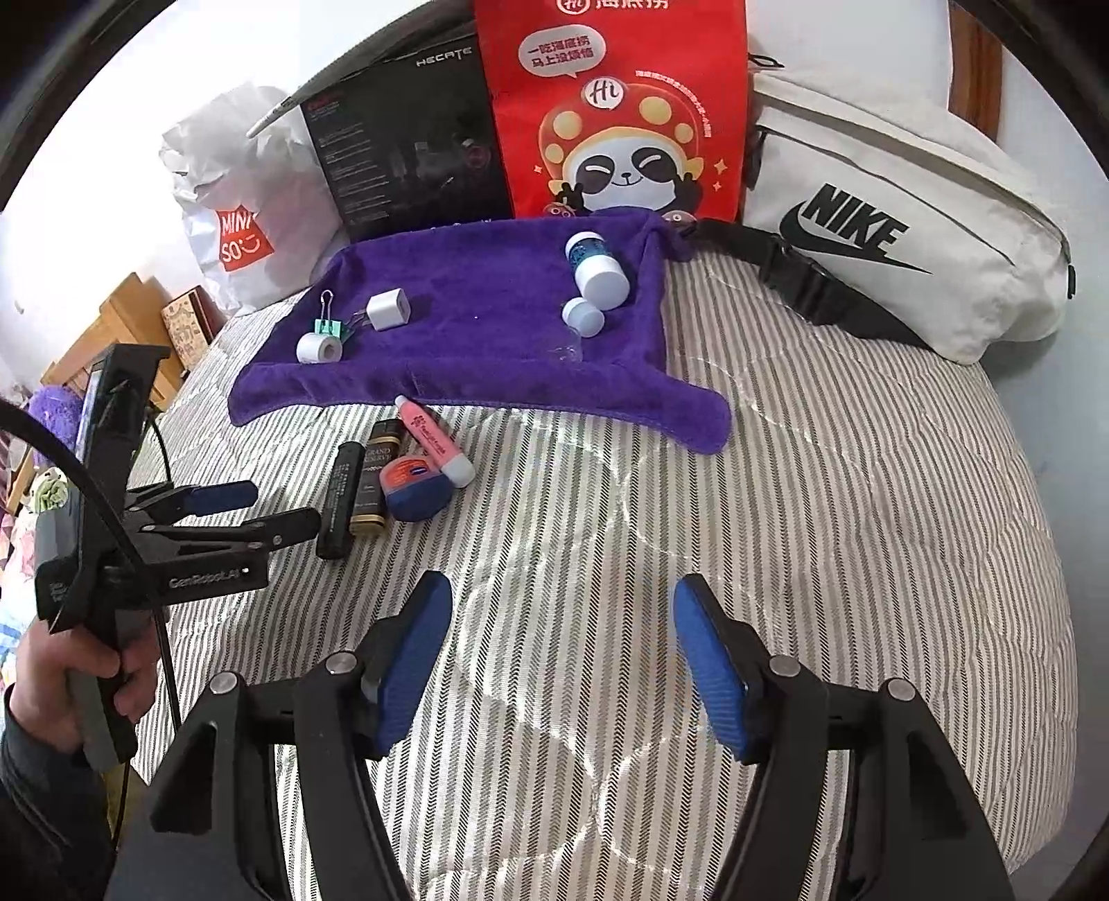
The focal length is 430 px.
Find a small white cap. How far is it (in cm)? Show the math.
Pixel: (583, 317)
Endpoints: (567, 303), (600, 331)
Span in the image = √((600 − 567)² + (331 − 303)²) = 43 px
Actual span ≈ 3.0 cm
Distance = focal length × actual span / span in the image = 430 × 3.0 / 43 = 30.0 cm
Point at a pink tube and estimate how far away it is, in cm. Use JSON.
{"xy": [425, 430], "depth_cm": 25.1}
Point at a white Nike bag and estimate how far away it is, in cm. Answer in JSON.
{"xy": [872, 179], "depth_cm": 21.1}
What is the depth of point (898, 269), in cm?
23.7
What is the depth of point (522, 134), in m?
0.30
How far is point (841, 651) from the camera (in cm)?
15.9
